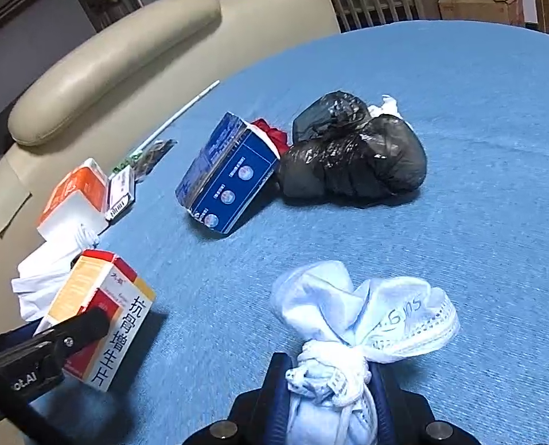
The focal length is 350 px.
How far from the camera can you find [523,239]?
0.173 m

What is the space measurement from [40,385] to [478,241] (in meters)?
0.245

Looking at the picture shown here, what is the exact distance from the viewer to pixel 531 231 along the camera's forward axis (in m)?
0.173

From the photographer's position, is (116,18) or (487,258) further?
(116,18)

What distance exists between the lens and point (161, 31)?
2.064ft

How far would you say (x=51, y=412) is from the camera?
24.5 centimetres

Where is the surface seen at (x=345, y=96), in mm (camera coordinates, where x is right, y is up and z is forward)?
(51, 98, 255)

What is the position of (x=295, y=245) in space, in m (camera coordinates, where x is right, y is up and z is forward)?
(0.015, -0.017, 0.253)

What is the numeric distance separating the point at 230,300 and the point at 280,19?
0.813 meters

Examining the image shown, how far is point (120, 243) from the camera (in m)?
0.389

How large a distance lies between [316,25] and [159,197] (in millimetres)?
742

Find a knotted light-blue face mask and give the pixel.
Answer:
(350,325)

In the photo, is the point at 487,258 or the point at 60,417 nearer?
the point at 487,258

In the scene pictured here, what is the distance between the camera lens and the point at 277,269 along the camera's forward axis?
0.802 ft

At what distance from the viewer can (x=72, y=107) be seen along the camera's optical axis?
567 millimetres

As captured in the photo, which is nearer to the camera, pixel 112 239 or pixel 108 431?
pixel 108 431

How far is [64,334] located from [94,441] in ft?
0.376

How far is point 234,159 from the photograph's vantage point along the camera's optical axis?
0.895ft
